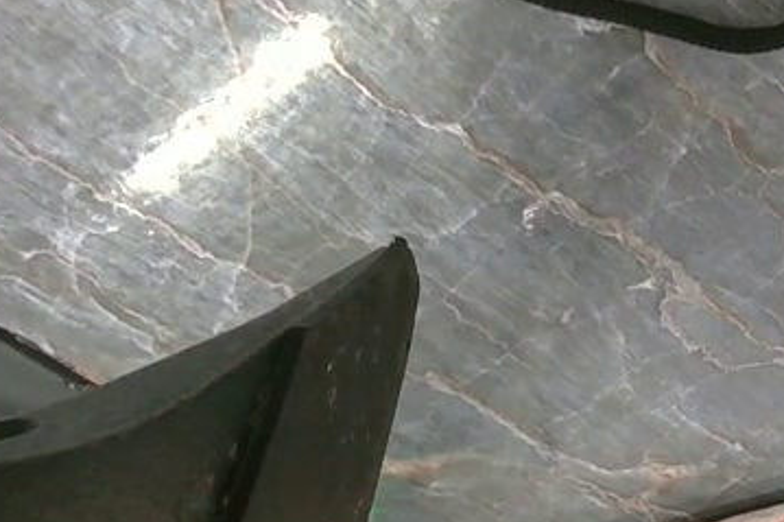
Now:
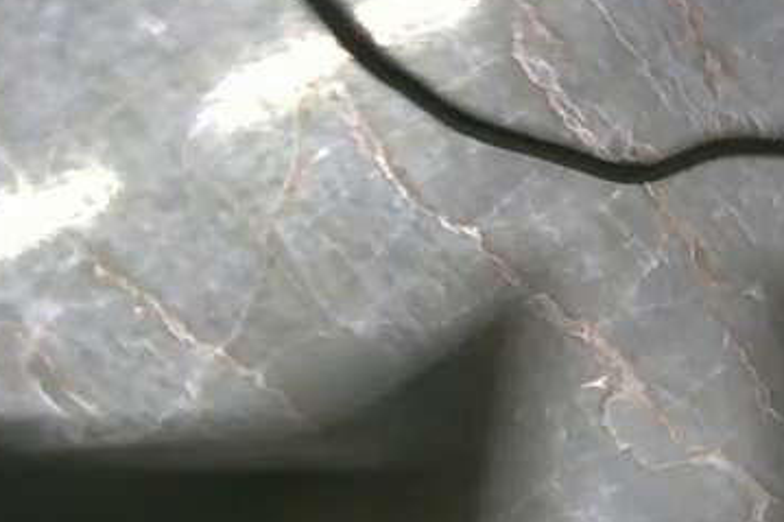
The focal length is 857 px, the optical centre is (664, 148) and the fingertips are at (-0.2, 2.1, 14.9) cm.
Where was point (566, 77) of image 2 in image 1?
out of view
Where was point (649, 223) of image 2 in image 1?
[665, 103]
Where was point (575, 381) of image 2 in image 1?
[620, 283]
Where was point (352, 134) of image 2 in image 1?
[288, 30]
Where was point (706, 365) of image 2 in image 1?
[772, 262]
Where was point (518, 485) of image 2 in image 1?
[585, 386]
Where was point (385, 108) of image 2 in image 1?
out of view
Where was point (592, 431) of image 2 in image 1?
[653, 333]
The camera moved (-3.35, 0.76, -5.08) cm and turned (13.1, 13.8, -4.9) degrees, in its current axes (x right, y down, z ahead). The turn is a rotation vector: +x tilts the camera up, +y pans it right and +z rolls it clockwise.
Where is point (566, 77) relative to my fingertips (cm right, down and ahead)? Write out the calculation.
In image 1: out of view, so can't triangulate
Estimated depth ≈ 18.1 cm
Right of the camera = (x − centre x) × depth / focal length = (566 − 664) × 18.1 / 857 = -2.1 cm
Down from the camera = (y − centre y) × depth / focal length = (77 − 148) × 18.1 / 857 = -1.5 cm
From the fingertips = (right, down, depth) − fingertips = (-2.1, -1.5, 18.1) − (-0.2, 2.1, 14.9) = (-1.9, -3.6, 3.2) cm
Between the fingers? no
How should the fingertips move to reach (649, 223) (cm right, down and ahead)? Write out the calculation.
In image 1: (665, 103)
Lens distortion: small
Corrected for the turn = (665, 103) rotated by (-13.1, -13.8, 4.9) degrees = (448, 294)
Shift in x = 448 − 649 = -201 px
Pixels from centre = 448 − 664 = -216 px
Depth = (focal length × move right − pixels from centre × move ahead) / shift = (857 × (-3.35) − (-216) × (-5.08)) / (-201) = (-2870.95 − 1097.28) / (-201) = -3968.23 / (-201) = 19.7 cm
Right of the camera = (x − centre x) × depth / focal length = (649 − 664) × 19.7 / 857 = -0.3 cm
Down from the camera = (y − centre y) × depth / focal length = (223 − 148) × 19.7 / 857 = 1.7 cm
From the fingertips = (right, down, depth) − fingertips = (-0.3, 1.7, 19.7) − (-0.2, 2.1, 14.9) = (-0.1, -0.4, 4.8) cm
Between the fingers? no
